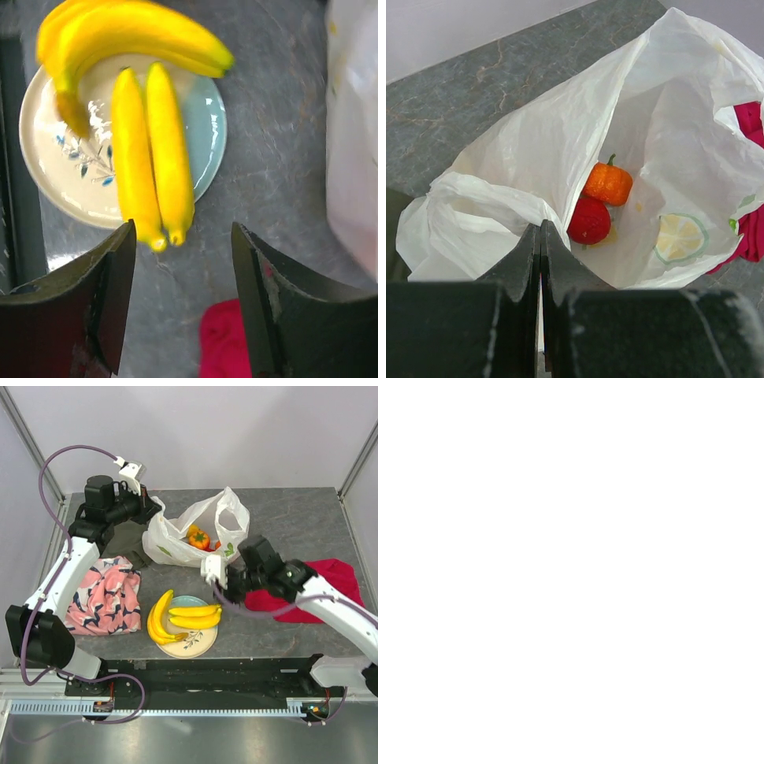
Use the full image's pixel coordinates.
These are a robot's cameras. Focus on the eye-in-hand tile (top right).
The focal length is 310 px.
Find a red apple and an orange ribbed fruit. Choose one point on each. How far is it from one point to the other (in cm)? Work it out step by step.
Red apple: pixel (589, 220), depth ~ 41.6 cm
Orange ribbed fruit: pixel (607, 183), depth ~ 41.7 cm
Offset in the image plane ~ 5.6 cm
Depth offset = 41.7 - 41.6 = 0.1 cm
Total distance = sqrt(offset in the image plane**2 + depth offset**2) = sqrt(5.6**2 + 0.1**2) = 5.6 cm
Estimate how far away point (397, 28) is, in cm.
43.0
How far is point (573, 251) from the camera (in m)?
0.447
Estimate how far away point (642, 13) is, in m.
0.697
